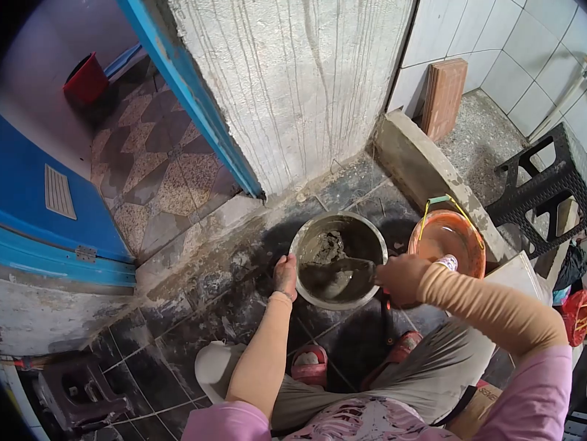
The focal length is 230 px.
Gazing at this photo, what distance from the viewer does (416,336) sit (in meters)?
0.630

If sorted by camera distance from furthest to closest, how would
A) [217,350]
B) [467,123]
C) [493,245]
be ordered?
1. [467,123]
2. [493,245]
3. [217,350]

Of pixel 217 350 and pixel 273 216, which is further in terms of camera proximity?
pixel 273 216

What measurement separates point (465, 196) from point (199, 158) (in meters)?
1.045

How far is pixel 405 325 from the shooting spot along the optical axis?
2.173ft

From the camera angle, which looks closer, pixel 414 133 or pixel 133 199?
pixel 414 133

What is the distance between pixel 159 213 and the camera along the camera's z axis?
2.810ft

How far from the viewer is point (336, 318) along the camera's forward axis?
0.705 metres

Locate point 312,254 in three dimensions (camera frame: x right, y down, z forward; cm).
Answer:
(5.8, 10.4, 69.3)

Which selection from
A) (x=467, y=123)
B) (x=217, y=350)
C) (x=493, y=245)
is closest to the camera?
(x=217, y=350)

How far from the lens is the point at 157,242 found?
0.814m

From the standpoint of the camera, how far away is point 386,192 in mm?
808

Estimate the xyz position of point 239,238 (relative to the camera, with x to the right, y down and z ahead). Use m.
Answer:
(-0.198, 0.065, 0.814)

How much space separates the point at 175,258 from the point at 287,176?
0.509m

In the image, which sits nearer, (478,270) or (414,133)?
(478,270)

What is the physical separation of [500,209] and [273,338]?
87.0cm

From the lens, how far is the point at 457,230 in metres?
0.592

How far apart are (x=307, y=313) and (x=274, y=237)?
0.294 meters

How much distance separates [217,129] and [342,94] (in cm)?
31.2

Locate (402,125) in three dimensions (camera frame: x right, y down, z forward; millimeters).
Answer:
(362, -321, 650)

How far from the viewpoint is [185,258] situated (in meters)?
0.764

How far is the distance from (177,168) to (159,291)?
1.762 ft

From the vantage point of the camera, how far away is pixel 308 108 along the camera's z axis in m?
0.478
